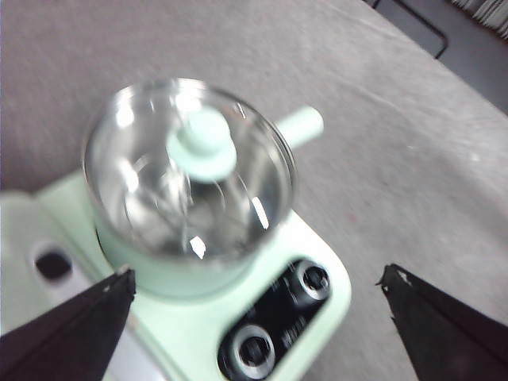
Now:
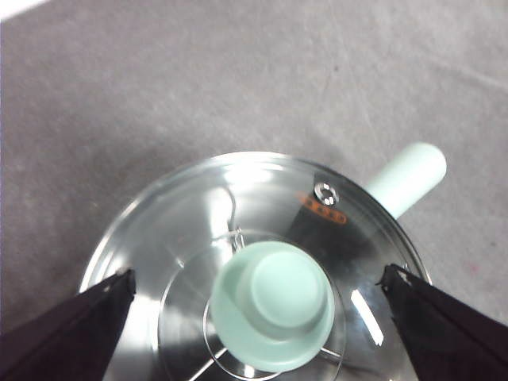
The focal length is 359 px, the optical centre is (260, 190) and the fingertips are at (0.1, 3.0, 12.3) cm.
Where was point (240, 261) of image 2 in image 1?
[186, 123]
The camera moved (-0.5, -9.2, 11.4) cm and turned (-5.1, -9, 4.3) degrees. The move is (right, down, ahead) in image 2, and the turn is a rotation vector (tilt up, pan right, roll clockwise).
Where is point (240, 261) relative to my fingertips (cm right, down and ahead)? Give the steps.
Same point in image 1: (186, 123)
Lens distortion: small
Corrected for the turn = (186, 123) rotated by (5.1, 9, -4.3) degrees = (237, 95)
Parallax in y = 95 − 261 = -166 px
Pixels from centre = 95 − 190 = -95 px
Depth = (focal length × move down − pixels from centre × move ahead) ÷ parallax = (359 × (-9.2) − (-95) × 11.4) ÷ (-166) = (-3302.8 − (-1083)) ÷ (-166) = -2219.8 ÷ (-166) = 13.4 cm
Right of the camera = (x − centre x) × depth ÷ focal length = (240 − 260) × 13.4 ÷ 359 = -0.7 cm
Down from the camera = (y − centre y) × depth ÷ focal length = (261 − 190) × 13.4 ÷ 359 = 2.7 cm
From the fingertips = (right, down, depth) − fingertips = (-0.7, 2.7, 13.4) − (0.1, 3.0, 12.3) = (-0.8, -0.3, 1.1) cm
Would the fingertips close on that exact spot? maybe
